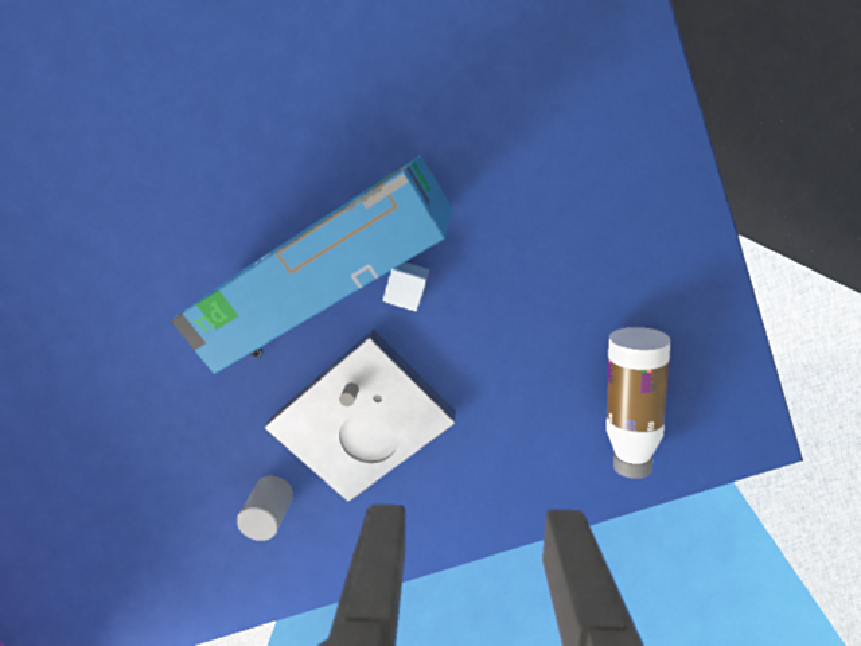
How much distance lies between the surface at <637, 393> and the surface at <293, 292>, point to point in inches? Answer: 10in.
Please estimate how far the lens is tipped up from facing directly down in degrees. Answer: 22°.
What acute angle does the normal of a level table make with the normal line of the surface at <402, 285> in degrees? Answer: 0°.
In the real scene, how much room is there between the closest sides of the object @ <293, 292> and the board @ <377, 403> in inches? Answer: 2in.
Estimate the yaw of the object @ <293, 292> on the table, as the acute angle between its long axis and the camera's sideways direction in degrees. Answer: 32°.
